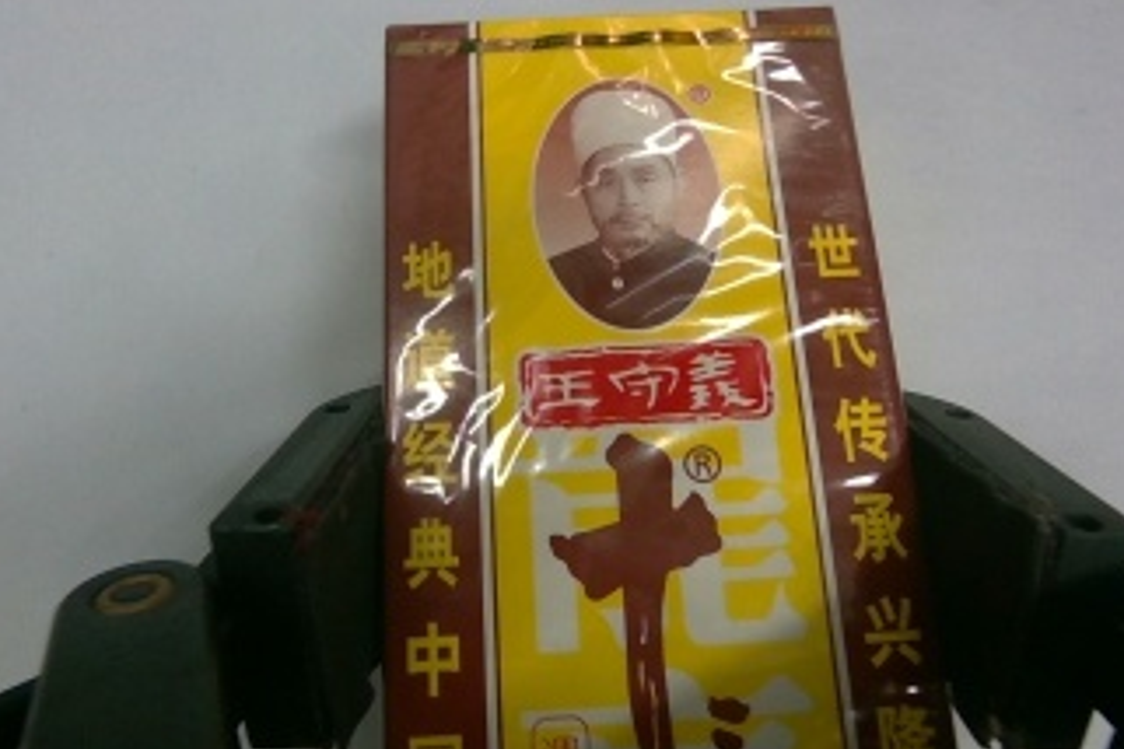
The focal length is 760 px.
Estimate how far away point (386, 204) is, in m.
0.09
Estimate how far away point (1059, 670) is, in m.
0.07
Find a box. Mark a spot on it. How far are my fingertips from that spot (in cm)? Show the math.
Where the fingertips would meet: at (632, 467), depth ≈ 11.4 cm
Box: at (663, 670), depth ≈ 7.7 cm
Forward = object depth − fingertip depth = 7.7 − 11.4 = -3.7 cm
Right of the fingertips ≈ 0.0 cm
Down from the fingertips ≈ 1.8 cm
Distance = √(forward² + right² + down²) = √((-3.7)² + 0.0² + 1.8²) = 4.1 cm
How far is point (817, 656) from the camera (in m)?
0.08
